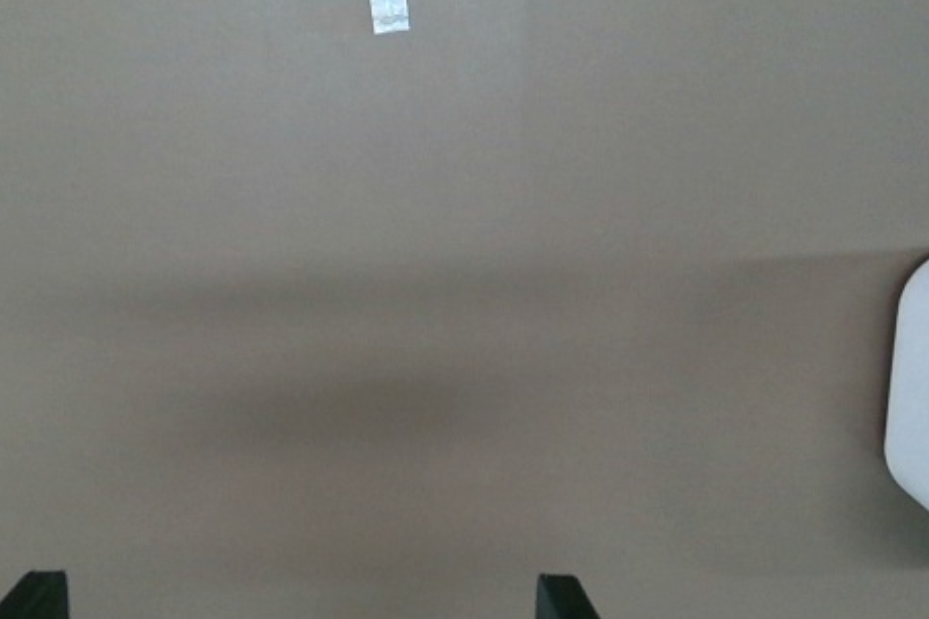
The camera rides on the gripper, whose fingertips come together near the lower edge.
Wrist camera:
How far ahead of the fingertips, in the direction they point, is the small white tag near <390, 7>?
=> Roughly 38.3cm
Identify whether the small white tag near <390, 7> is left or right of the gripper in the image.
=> Right
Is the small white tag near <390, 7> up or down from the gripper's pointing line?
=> Up
